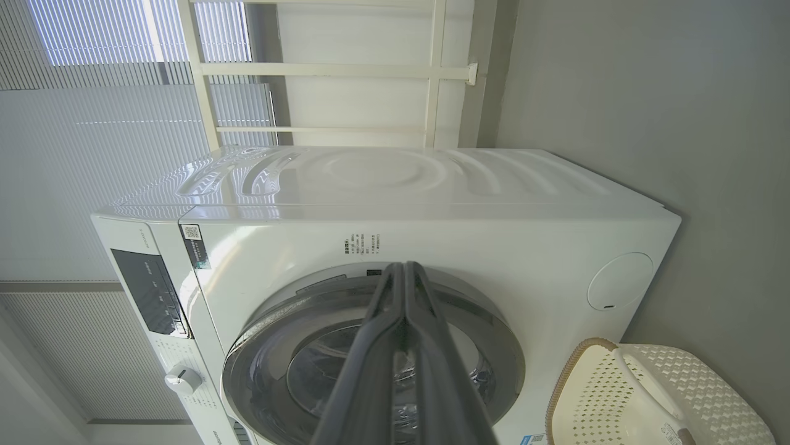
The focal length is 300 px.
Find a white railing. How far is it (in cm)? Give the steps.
Location: (432, 72)
Endpoints: (192, 75), (476, 75)
Span in the image = 476 - 192 = 284 px
Actual span ≈ 88.7 cm
Depth = focal length * actual span / span in the image = 300 * 88.7 / 284 = 93.7 cm
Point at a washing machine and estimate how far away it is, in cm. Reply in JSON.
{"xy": [253, 243], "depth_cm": 34.6}
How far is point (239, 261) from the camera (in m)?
0.352
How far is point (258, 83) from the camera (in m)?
1.020
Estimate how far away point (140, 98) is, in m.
1.070
